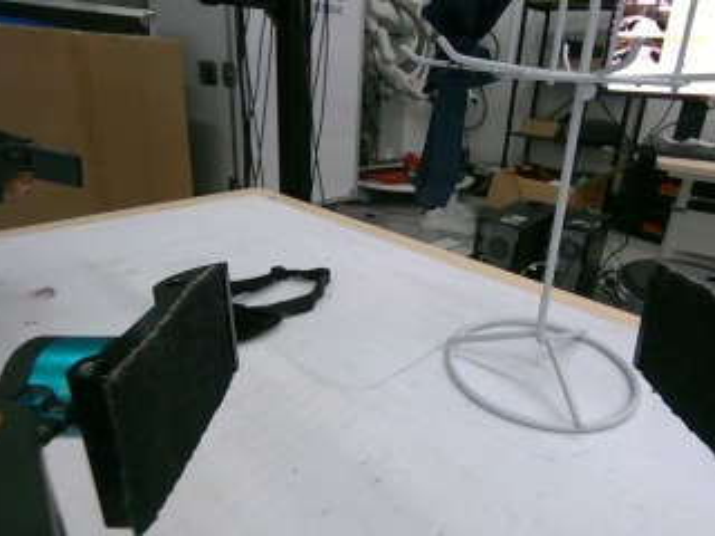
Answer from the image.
does the spot at (338, 378) sit closer to the lens than the spot at (492, 282) does
yes
Would the spot at (474, 148) be farther from the viewpoint than the spot at (387, 514)?
yes
is the spot at (139, 150) further away than 42 inches from cam
yes
Give the depth of the spot at (651, 452) relative to the camera. A rough figure will do.
approximately 11 inches
Work out how far the spot at (553, 257) is from the camera's viewpoint. A rough figure will do.
approximately 12 inches
What's the distance between the spot at (553, 257) and the spot at (139, 150)? A rough figure will do.
approximately 77 inches
